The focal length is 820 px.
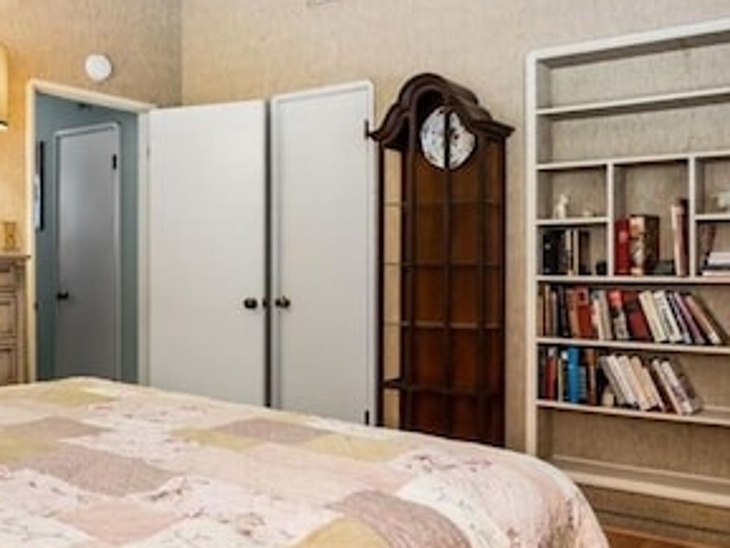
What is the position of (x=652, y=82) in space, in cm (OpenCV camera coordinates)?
(119, -80, 337)

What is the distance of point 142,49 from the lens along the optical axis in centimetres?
469

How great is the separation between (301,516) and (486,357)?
2.29 meters

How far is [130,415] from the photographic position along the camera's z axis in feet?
6.93

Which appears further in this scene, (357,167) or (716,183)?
(357,167)

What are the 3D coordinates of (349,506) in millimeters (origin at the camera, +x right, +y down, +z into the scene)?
(-25, 388, 1370)

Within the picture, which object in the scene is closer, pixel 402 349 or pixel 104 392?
pixel 104 392

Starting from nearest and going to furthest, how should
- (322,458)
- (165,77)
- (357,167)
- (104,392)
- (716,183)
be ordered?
(322,458)
(104,392)
(716,183)
(357,167)
(165,77)

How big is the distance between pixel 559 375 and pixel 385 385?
81 centimetres

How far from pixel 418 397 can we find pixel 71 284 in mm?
2870

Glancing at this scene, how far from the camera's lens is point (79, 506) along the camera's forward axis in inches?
53.7

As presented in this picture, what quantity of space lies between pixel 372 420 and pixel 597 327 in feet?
3.88

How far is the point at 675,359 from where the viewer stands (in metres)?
3.30

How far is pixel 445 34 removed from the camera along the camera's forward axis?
12.5 ft

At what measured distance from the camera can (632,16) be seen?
3.30 metres

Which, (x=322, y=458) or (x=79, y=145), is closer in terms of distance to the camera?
(x=322, y=458)

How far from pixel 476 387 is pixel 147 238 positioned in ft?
7.18

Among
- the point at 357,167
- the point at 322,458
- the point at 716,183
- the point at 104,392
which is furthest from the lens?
the point at 357,167

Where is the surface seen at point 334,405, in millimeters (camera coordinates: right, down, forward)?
(-147, 641, 4004)

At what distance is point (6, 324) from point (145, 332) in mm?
1149

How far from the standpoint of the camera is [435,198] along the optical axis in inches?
144

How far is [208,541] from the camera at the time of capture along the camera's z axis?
1.19 m

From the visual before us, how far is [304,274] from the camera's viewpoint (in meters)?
4.10
